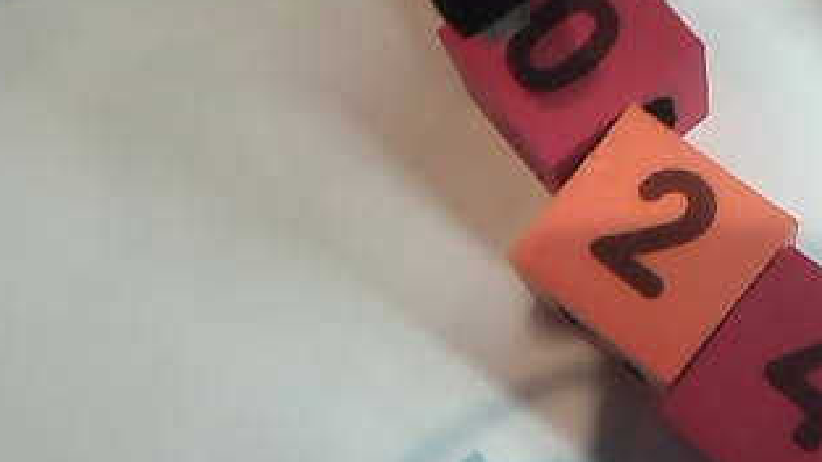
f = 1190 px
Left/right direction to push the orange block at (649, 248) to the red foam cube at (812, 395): right.
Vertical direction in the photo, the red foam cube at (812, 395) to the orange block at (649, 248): up.
